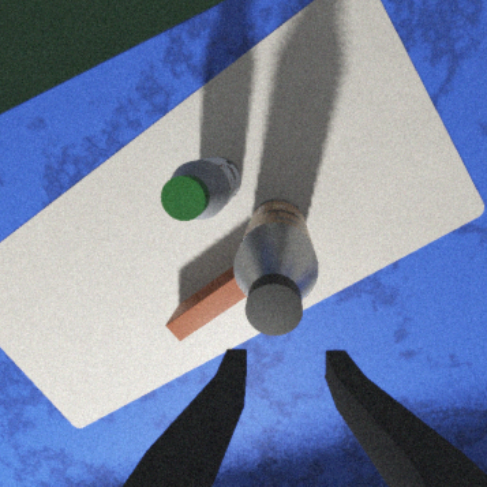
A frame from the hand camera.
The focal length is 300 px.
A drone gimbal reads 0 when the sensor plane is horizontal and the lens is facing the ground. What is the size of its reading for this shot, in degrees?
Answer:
20°
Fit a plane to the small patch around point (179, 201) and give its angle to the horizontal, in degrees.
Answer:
0°
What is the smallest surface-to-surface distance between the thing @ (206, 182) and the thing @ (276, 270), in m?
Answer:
0.026 metres
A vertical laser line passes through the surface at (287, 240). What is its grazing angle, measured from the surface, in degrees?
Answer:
25°
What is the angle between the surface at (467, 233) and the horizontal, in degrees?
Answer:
1°
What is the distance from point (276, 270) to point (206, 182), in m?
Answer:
0.083 metres
